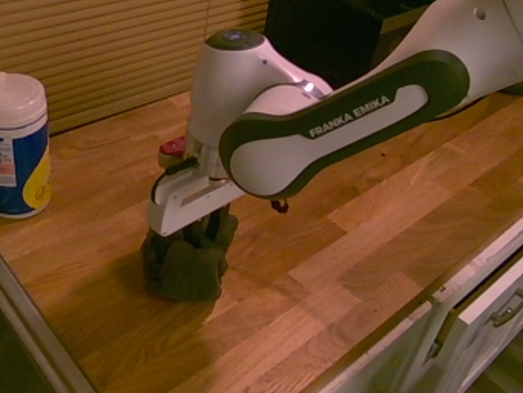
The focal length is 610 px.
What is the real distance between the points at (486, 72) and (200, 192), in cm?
37.6
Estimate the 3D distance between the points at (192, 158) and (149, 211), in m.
0.089
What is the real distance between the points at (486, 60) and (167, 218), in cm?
40.6
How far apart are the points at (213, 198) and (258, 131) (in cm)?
22.5
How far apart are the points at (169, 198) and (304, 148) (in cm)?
21.4
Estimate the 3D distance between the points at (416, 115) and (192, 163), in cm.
29.7
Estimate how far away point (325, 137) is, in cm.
59.0
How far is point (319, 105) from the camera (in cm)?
58.8
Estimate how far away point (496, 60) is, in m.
0.536
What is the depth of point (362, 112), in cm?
56.8
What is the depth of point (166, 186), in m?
0.756
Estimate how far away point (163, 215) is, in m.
0.765
